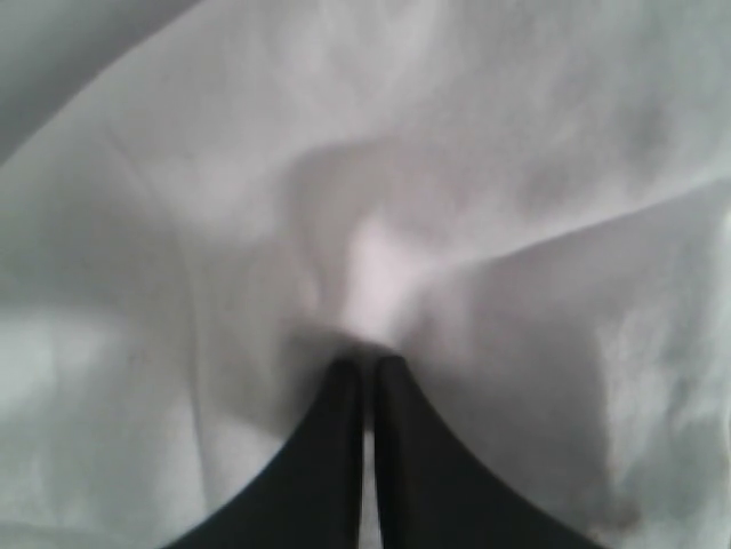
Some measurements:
(1) What's the distance to the point at column 200, row 339 from the camera position?
Solution: About 12.9 cm
(2) depth from camera for the point at column 288, row 474
Solution: About 7.5 cm
(3) How far is the point at column 200, row 339 located from the point at column 587, row 450?
Solution: About 9.1 cm
(4) What's the depth to the point at column 302, row 153?
Solution: About 11.8 cm
